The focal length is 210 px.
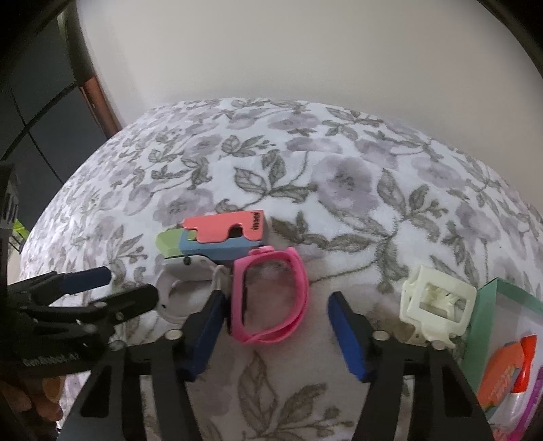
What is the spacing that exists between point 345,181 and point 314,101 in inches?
9.75

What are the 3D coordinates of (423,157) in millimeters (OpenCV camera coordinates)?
(189, -103, 201)

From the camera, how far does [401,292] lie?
5.01 inches

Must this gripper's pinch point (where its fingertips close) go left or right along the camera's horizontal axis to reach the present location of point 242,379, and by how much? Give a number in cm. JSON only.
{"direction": "left", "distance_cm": 2.2}

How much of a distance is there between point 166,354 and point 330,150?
244 mm

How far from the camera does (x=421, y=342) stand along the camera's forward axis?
9.6 centimetres

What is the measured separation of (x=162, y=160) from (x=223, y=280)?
0.254 m

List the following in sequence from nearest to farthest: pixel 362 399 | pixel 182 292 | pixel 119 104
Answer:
pixel 362 399 < pixel 182 292 < pixel 119 104

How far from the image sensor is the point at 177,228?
0.189m

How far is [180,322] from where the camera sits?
0.127 m

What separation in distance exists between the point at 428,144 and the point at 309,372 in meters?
0.316

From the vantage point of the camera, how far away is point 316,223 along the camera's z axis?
16.9cm

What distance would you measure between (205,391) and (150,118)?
0.655 m

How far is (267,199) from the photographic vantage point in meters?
0.191

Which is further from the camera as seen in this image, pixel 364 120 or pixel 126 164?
pixel 126 164

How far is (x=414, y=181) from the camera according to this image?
177 mm

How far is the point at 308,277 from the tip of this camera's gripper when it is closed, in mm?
29

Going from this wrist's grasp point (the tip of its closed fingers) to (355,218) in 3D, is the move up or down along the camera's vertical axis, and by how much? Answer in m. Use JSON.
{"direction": "up", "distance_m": 0.054}

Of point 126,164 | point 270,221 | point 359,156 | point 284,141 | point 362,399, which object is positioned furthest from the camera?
point 126,164

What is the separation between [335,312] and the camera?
0.103 meters

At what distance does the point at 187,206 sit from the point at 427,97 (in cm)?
37.3

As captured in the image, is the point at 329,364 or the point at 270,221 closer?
the point at 329,364

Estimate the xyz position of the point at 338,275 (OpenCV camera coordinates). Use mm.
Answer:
(45, 26, 142)

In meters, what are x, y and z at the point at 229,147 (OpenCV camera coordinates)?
(-0.062, -0.123, 0.257)

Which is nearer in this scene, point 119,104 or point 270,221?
point 270,221

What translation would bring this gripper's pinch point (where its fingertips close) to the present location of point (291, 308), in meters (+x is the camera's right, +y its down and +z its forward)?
(0.010, 0.010, 0.005)

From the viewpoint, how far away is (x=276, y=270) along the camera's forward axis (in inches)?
5.96
